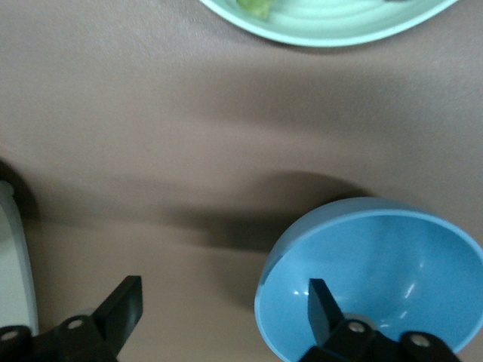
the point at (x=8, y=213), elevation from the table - 2 centimeters
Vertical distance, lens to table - 19 centimeters
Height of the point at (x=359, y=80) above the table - 0 centimeters
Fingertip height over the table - 6 centimeters
